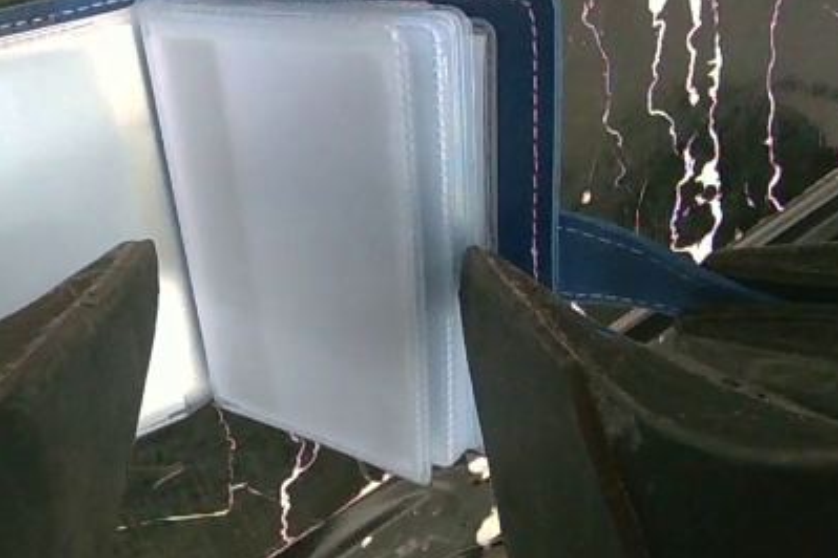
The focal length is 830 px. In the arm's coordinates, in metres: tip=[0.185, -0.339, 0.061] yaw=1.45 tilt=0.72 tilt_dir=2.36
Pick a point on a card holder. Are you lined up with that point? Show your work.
Card holder: pixel (143, 202)
Where the gripper would land if it went straight down: (276, 242)
Gap right in the image ≈ -0.019 m
Gap up in the image ≈ 0.004 m
Image right, in the arm's axes = (cos(yaw), sin(yaw)) = (cos(1.45), sin(1.45)) = (0.121, 0.993)
Image up, in the arm's axes = (-sin(yaw), cos(yaw)) = (-0.993, 0.121)
Move = gap right × image right + gap up × image up = -0.019 × (0.121, 0.993) + 0.004 × (-0.993, 0.121) = (-0.006, -0.018) m
New position = tip + move = (0.185, -0.339) + (-0.006, -0.018) = (0.179, -0.357) m
Length of the move = √((-0.006)² + (-0.018)²) = 0.019 m
Lined up (within 0.02 m)? 0.019 < 0.02, so yes
